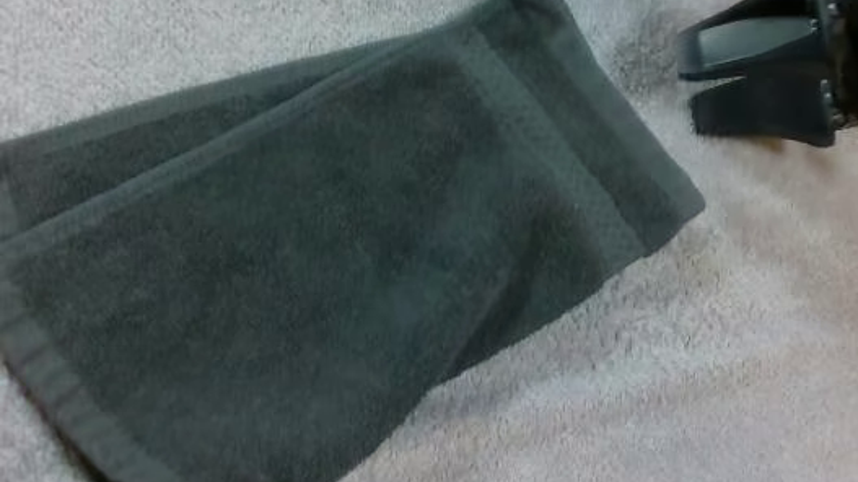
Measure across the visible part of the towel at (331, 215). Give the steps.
Physical size ≈ 12.3 cm
Edges: (283, 65), (398, 421)
Size in pixels = sqrt((398 - 283)^2 + (421 - 65)^2) = 374 px
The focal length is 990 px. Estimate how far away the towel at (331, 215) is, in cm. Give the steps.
Depth = focal length * physical size / size in pixels = 990 * 12.3 / 374 = 32.6 cm
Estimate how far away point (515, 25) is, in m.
0.399
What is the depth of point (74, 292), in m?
0.270
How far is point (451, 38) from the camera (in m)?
0.374
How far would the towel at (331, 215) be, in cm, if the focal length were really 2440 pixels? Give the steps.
Depth = focal length * physical size / size in pixels = 2440 * 12.3 / 374 = 80.2 cm
